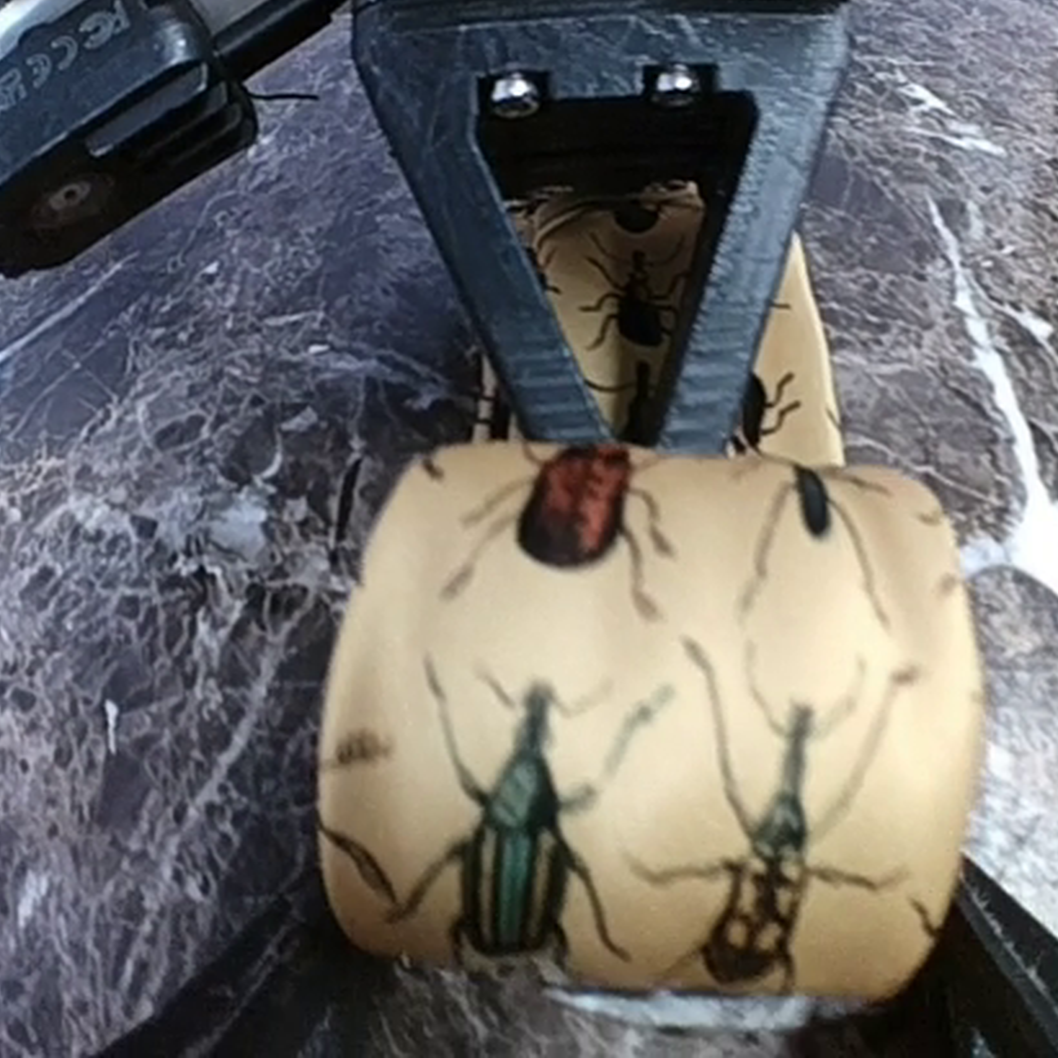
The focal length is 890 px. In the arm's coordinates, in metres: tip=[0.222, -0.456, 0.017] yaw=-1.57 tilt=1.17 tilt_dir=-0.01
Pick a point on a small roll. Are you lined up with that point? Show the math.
Small roll: at (654, 741)
Spot straight below the gripper: (639, 911)
Gap right in the picture ≈ 0.000 m
Gap up in the picture ≈ 0.003 m
Picture right, in the arm's axes = (cos(yaw), sin(yaw)) = (cos(-1.57), sin(-1.57)) = (0.001, -1.000)
Picture up, in the arm's axes = (-sin(yaw), cos(yaw)) = (1.000, 0.001)
Move = gap right * picture right + gap up * picture up = 0.000 * (0.001, -1.000) + 0.003 * (1.000, 0.001) = (0.003, 0.000) m
Target = tip + move = (0.222, -0.456) + (0.003, 0.000) = (0.225, -0.456) m
Length of the move = sqrt(0.003^2 + 0.000^2) = 0.003 m
Lined up (within 0.02 m)? 0.003 < 0.02, so yes
